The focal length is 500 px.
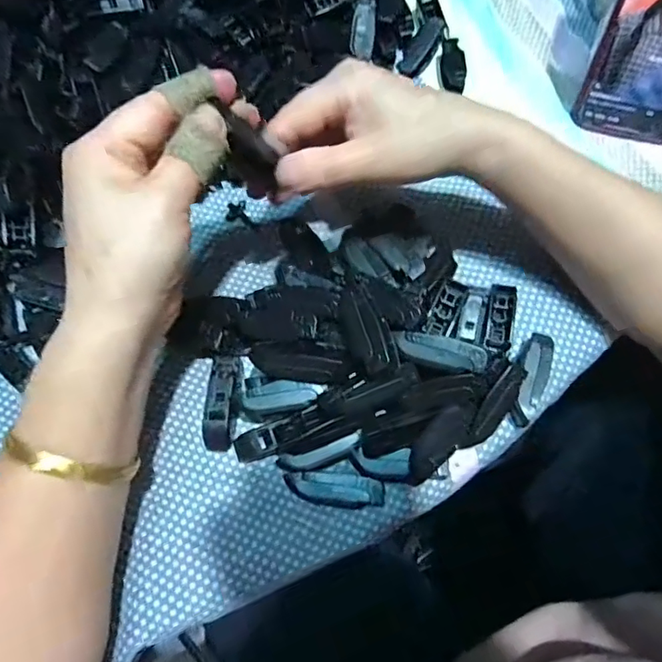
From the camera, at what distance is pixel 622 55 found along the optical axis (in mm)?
320

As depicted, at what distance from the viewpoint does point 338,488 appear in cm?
27.4

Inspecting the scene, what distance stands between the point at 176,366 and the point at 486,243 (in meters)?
0.220

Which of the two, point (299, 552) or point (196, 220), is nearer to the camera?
point (299, 552)

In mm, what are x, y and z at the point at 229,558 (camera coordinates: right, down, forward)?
(-55, 125, 279)

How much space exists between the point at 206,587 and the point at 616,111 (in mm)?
408

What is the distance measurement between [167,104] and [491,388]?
8.43 inches

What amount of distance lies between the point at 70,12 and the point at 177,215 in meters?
0.246

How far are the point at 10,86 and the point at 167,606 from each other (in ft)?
1.063

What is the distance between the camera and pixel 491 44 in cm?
39.6

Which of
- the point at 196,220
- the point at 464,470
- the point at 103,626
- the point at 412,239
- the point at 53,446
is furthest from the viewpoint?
the point at 196,220

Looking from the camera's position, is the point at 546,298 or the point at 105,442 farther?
the point at 546,298

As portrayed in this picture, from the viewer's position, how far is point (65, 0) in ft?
1.194

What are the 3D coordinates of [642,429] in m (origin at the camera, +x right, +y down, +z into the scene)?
(0.242, 0.077, 0.369)

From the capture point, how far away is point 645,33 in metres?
0.306

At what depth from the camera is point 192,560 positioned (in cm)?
28.0

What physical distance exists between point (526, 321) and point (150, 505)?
25.3 cm

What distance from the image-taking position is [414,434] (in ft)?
0.905

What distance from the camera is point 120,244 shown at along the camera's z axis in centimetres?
21.1

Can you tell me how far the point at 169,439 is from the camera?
31.0cm

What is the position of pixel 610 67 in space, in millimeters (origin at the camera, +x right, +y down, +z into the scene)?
(190, -178, 329)

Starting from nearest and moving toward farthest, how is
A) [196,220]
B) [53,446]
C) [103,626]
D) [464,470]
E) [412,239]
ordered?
[53,446], [103,626], [464,470], [412,239], [196,220]

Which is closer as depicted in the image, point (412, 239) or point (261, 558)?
point (261, 558)
